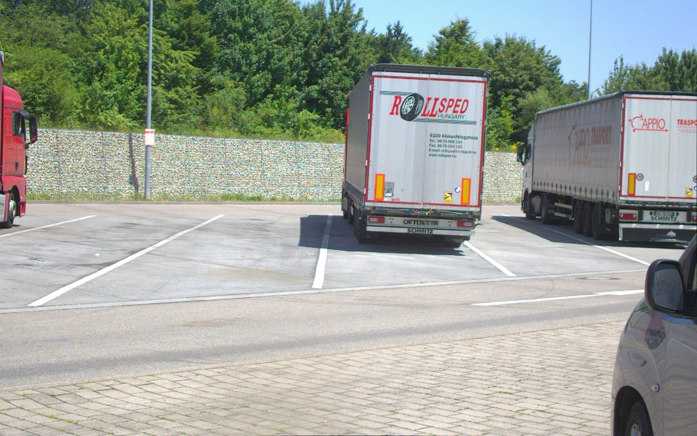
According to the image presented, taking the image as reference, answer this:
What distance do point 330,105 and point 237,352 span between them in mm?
49228

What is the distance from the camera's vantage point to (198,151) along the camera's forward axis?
50.4 metres

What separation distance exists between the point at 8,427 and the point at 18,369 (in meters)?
2.88

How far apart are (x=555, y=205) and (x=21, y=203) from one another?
20.5m

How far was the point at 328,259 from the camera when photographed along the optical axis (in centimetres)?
2417

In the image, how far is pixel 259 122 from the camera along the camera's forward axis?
55.7 metres

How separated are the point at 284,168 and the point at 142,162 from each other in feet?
24.1

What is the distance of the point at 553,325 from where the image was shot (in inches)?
553

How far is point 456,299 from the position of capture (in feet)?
56.6

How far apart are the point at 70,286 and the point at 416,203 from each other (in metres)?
10.4

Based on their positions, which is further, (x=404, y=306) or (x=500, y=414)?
(x=404, y=306)

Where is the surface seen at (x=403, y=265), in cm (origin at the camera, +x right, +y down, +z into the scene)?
(108, 98, 2358)

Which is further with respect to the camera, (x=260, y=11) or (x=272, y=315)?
(x=260, y=11)

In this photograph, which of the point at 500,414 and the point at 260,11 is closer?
the point at 500,414

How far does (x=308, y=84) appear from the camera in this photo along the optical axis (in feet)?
197

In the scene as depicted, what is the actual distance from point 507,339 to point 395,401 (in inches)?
131

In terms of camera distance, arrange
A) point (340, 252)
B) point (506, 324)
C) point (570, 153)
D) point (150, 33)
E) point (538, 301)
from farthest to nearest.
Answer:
point (150, 33) → point (570, 153) → point (340, 252) → point (538, 301) → point (506, 324)

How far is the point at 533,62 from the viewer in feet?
234

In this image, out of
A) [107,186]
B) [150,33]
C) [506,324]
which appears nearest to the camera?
[506,324]

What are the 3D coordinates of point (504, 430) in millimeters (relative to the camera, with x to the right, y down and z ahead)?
(945, 1288, 7441)

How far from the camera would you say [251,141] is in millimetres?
52466

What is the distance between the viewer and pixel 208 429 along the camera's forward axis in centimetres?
714

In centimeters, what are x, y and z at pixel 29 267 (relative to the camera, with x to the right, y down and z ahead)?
(-514, 87, 2020)
